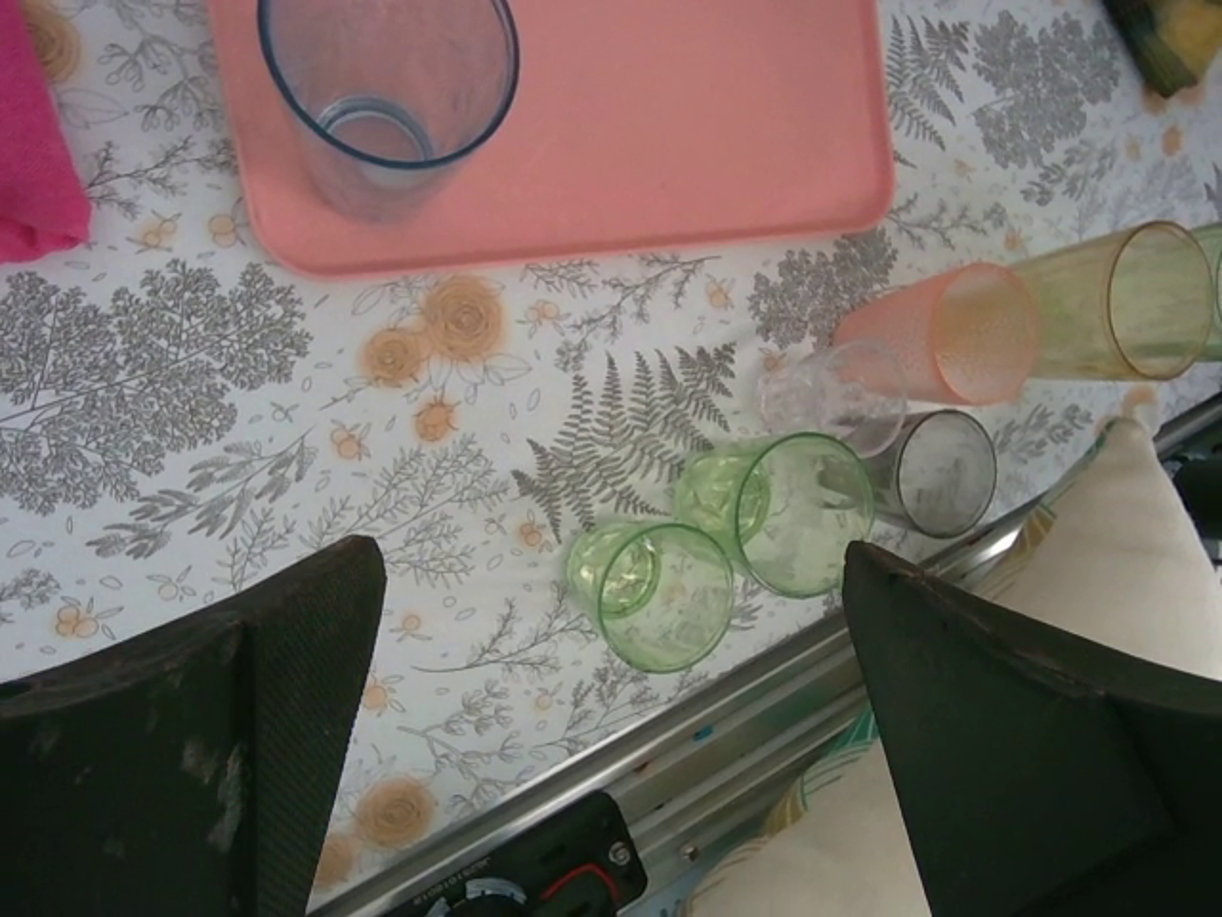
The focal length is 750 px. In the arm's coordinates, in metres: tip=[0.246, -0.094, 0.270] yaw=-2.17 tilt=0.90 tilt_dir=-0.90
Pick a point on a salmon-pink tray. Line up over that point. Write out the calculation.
Salmon-pink tray: pixel (726, 134)
Where the gripper would land: (442, 483)
Offset right in the image ~ 0.166 m
Offset up in the image ~ 0.204 m
Image right, in the arm's axes = (cos(yaw), sin(yaw)) = (cos(-2.17), sin(-2.17)) = (-0.564, -0.826)
Image up, in the arm's axes = (-sin(yaw), cos(yaw)) = (0.826, -0.564)
Move = offset right * image right + offset up * image up = 0.166 * (-0.564, -0.826) + 0.204 * (0.826, -0.564) = (0.075, -0.252) m
Target = tip + move = (0.246, -0.094) + (0.075, -0.252) = (0.321, -0.346) m
Length of the move = sqrt(0.075**2 + (-0.252)**2) = 0.263 m
Already lined up (within 0.02 m)? 0.263 >= 0.02, so no
